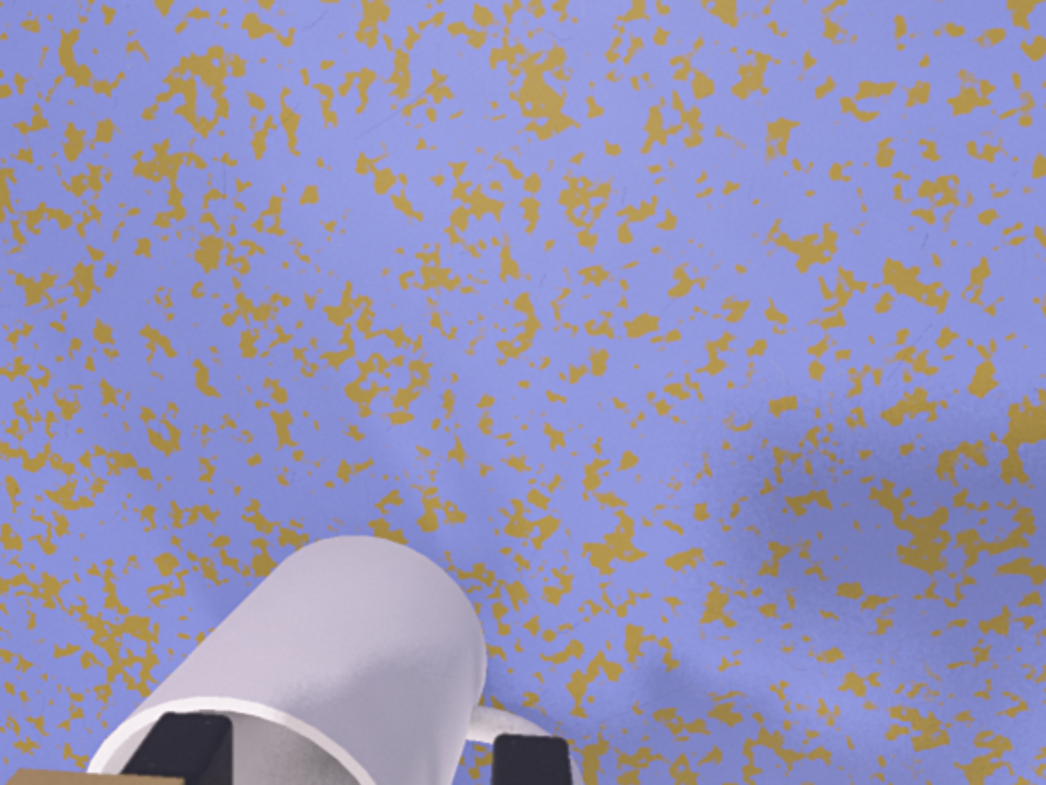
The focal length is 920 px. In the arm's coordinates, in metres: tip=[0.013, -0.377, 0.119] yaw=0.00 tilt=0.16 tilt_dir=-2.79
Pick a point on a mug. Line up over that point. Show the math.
Mug: at (346, 683)
Spot straight below the gripper: (509, 475)
Gap right in the image ≈ -0.025 m
Gap up in the image ≈ -0.029 m
Image right, in the arm's axes = (cos(yaw), sin(yaw)) = (cos(0.00), sin(0.00)) = (1.000, 0.000)
Image up, in the arm's axes = (-sin(yaw), cos(yaw)) = (0.000, 1.000)
Move = gap right × image right + gap up × image up = -0.025 × (1.000, 0.000) + (-0.029) × (0.000, 1.000) = (-0.025, -0.029) m
New position = tip + move = (0.013, -0.377) + (-0.025, -0.029) = (-0.012, -0.406) m
Length of the move = √((-0.025)² + (-0.029)²) = 0.038 m
Lined up to begin with (within 0.02 m)? 0.038 ≥ 0.02, so no
